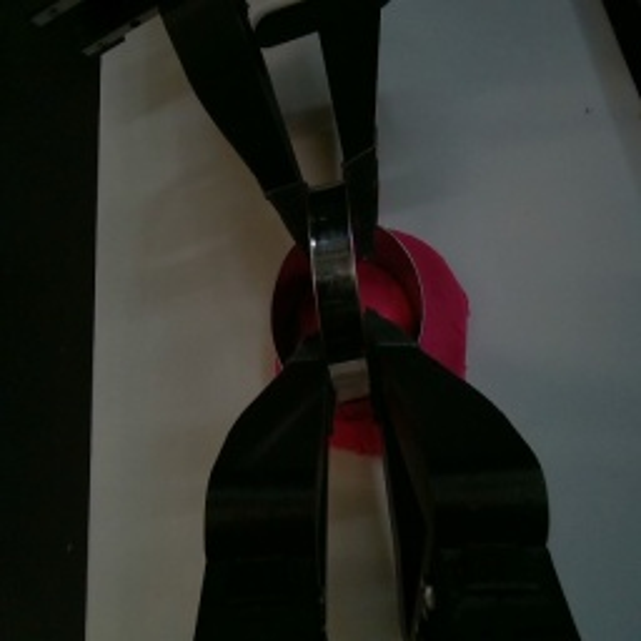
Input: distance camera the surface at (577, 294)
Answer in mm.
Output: 146 millimetres
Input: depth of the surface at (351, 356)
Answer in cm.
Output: 10.8 centimetres
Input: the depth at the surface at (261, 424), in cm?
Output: 9.1 centimetres
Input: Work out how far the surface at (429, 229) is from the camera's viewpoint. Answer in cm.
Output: 15.4 centimetres
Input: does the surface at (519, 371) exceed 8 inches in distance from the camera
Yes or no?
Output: no
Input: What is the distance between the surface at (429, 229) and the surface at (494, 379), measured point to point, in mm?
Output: 49 millimetres
